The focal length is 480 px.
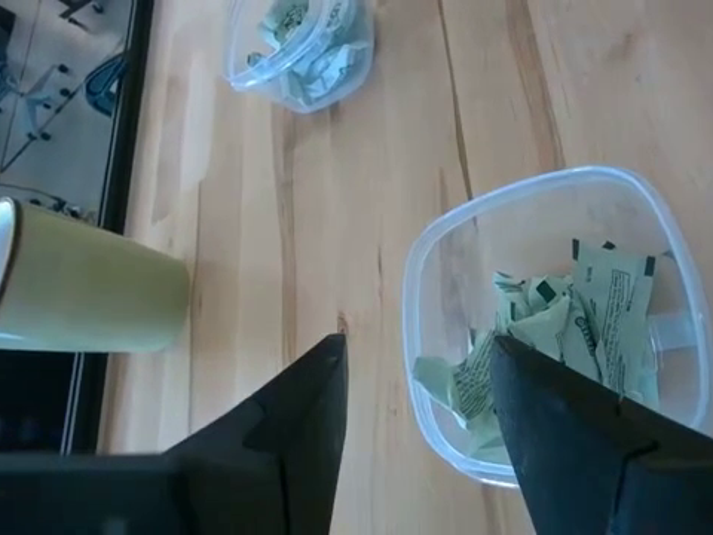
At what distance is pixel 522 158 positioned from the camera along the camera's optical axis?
211 millimetres

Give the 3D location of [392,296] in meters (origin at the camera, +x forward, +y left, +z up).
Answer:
(0.240, -0.018, -0.015)

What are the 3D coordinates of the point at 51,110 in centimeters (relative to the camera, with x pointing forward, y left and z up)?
(368.5, 228.5, 117.4)

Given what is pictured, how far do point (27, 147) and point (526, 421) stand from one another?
448.1cm

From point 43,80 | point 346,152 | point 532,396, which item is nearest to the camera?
point 532,396

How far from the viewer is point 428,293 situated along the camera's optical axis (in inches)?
8.93

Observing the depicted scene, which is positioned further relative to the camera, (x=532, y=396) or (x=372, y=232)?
(x=372, y=232)

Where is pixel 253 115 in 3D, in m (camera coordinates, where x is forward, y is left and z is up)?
(0.371, 0.078, 0.116)

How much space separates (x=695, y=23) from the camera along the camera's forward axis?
17.6 cm

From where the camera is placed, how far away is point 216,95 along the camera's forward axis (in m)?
0.417

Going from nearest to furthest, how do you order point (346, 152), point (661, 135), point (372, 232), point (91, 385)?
1. point (661, 135)
2. point (372, 232)
3. point (346, 152)
4. point (91, 385)

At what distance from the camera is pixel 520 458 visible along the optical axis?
0.088 m

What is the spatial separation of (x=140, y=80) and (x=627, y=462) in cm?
59.4

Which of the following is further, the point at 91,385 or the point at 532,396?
the point at 91,385

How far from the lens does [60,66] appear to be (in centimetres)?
376.0

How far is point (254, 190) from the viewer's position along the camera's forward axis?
343 mm

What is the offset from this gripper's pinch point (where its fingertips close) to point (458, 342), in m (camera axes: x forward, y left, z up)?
(0.102, -0.030, -0.013)

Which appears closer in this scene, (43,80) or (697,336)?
(697,336)

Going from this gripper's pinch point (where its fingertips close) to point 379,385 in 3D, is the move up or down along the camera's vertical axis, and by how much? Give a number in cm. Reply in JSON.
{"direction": "down", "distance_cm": 3.7}

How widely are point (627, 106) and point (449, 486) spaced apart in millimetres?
170

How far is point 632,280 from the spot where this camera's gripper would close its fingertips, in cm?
9.6

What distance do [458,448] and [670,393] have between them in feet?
0.251

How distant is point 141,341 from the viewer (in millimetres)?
351

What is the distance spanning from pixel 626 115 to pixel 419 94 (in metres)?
0.111

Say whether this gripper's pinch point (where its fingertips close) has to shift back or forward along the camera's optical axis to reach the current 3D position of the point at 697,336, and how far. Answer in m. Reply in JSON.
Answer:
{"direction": "forward", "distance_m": 0.043}

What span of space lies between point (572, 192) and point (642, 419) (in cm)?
14.6

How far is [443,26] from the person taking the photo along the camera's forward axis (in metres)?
0.262
